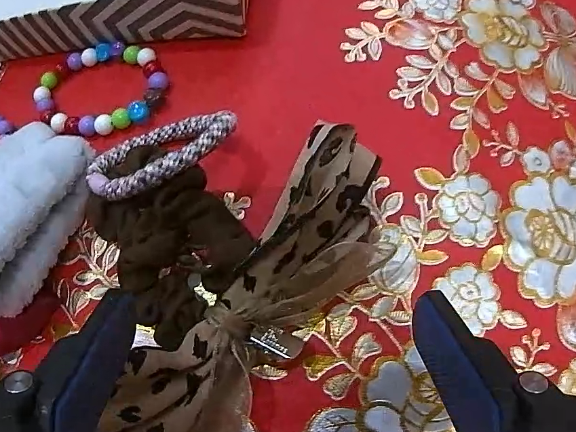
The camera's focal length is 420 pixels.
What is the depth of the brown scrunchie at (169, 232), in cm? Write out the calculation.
Actual size ≈ 4.7 cm
Opposite edges: (119, 282), (225, 204)
Size in the image = √((225 - 119)² + (282 - 204)²) = 132 px
Depth = focal length × actual size / size in the image = 420 × 4.7 / 132 = 15.0 cm
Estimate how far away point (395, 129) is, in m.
0.166
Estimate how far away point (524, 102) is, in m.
0.162
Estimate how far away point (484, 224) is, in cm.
14.5
